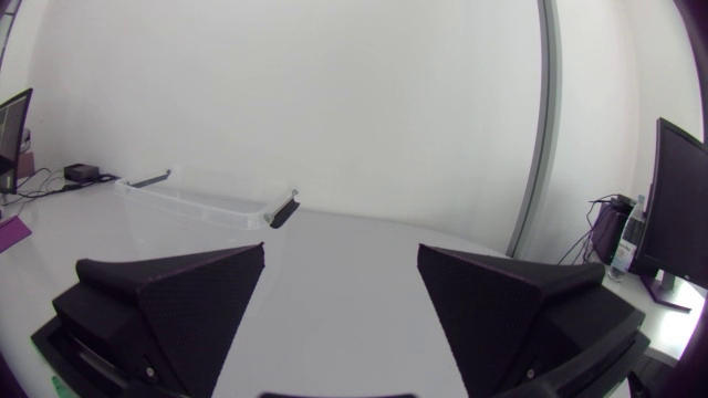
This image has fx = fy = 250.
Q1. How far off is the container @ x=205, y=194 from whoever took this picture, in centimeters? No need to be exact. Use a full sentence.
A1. The container @ x=205, y=194 has a depth from the camera of 44 cm.

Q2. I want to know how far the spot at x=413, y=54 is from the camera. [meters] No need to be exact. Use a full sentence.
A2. The spot at x=413, y=54 appears at a camera distance of 0.68 m.

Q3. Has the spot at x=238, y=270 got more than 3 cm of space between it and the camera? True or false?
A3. True.

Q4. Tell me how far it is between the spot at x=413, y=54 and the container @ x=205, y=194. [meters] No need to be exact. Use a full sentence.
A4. The container @ x=205, y=194 lies at a distance from the spot at x=413, y=54 of about 0.68 m.

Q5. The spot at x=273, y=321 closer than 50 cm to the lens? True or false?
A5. True.

